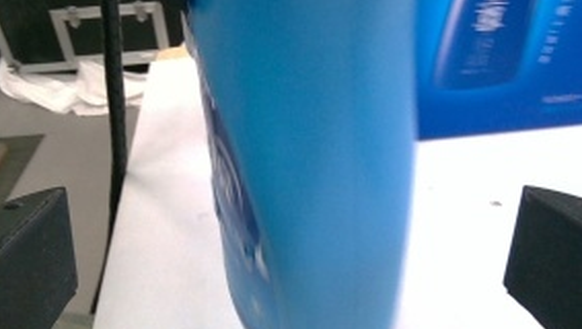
The camera is separated from the spot at pixel (408, 253) by 27.5 centimeters.
Measured from the camera, the spot at pixel (17, 136) is 167.9 centimeters away.
The spot at pixel (434, 9) sits 30.6 centimeters from the camera.
The camera's distance to the spot at pixel (124, 192) comes out to 32.6 centimeters.
The camera sees the spot at pixel (574, 181) at a depth of 33.0 centimeters.
